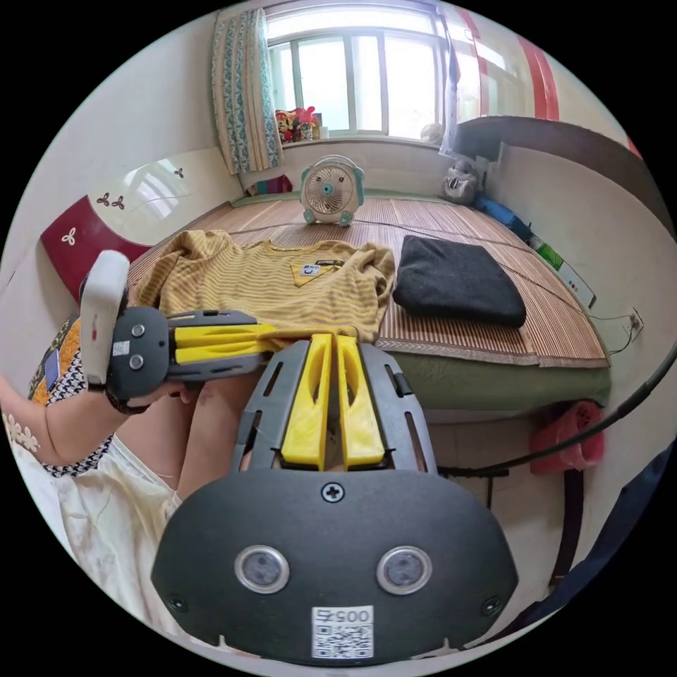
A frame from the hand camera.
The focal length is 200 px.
* **the spot at pixel <290, 211> depth:** 44.9 inches
* **the spot at pixel <210, 192> depth:** 48.4 inches
* **point-to-point distance the spot at pixel <442, 370>–the spot at pixel <317, 311>:** 11.8 inches
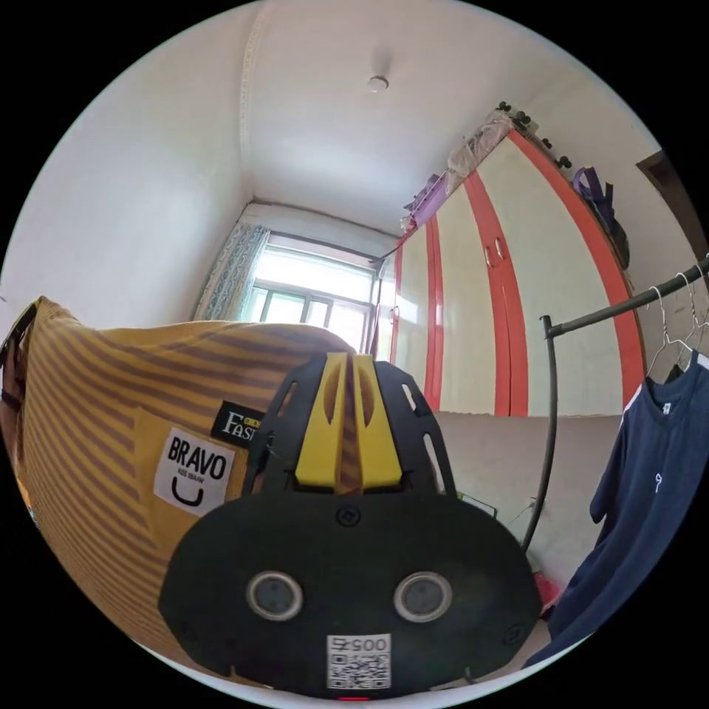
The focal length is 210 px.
* **the spot at pixel <421, 517> depth:** 1.7 inches
* **the spot at pixel <247, 264> depth:** 93.3 inches
* **point-to-point distance the spot at pixel <470, 439>–the spot at pixel <405, 177>:** 109.7 inches
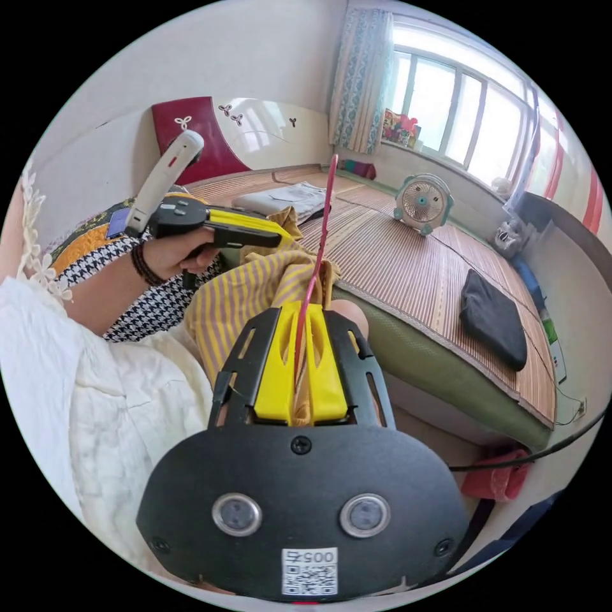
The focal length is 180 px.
* **the spot at pixel <343, 153> depth:** 65.5 inches
* **the spot at pixel <160, 394> depth:** 6.9 inches
* **point-to-point distance the spot at pixel <195, 350>–the spot at pixel <258, 166>:** 55.2 inches
